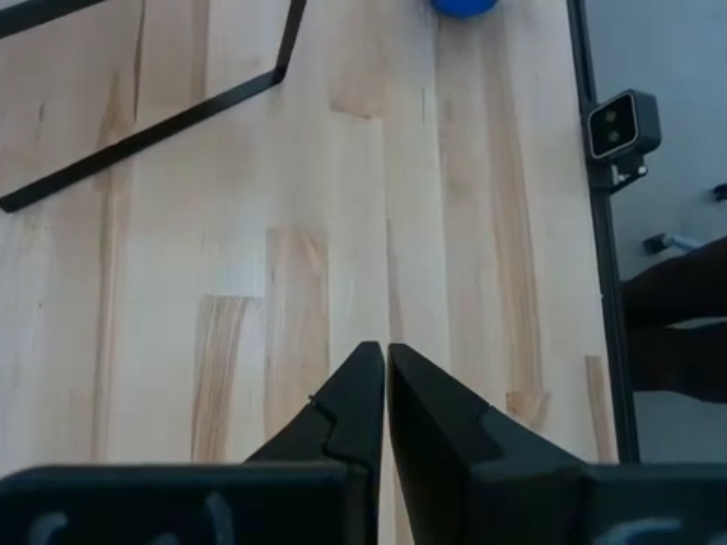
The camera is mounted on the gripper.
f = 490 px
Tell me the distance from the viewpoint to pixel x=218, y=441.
30.5 cm
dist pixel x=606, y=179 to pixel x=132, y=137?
38.0 cm
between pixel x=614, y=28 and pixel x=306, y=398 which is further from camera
pixel x=614, y=28
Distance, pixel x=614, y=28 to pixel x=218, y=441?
177.5 cm
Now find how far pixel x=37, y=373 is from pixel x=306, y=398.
16.5 cm
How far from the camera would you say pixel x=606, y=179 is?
43.0 cm
